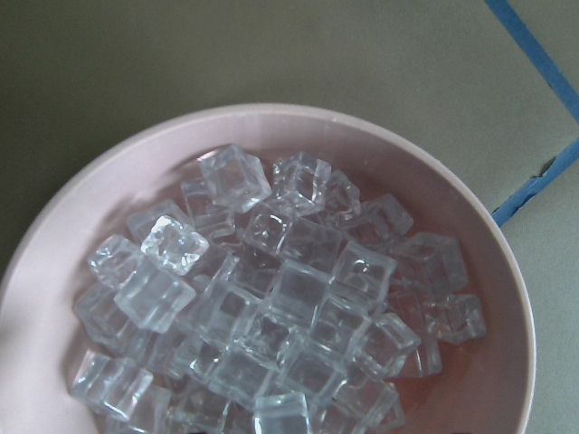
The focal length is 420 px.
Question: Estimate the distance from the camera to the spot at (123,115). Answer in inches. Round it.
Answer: Approximately 9 inches.

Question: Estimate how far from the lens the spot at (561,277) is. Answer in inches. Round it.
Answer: Approximately 10 inches.

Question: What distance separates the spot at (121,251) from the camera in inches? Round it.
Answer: Approximately 7 inches.

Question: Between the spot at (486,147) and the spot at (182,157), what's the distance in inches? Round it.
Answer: Approximately 7 inches.

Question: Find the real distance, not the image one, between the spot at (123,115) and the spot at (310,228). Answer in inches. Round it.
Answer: Approximately 5 inches.

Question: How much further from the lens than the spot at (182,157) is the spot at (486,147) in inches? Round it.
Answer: Approximately 3 inches.

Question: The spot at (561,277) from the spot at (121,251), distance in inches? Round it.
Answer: Approximately 10 inches.

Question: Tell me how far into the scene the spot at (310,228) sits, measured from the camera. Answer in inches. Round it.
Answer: Approximately 8 inches.

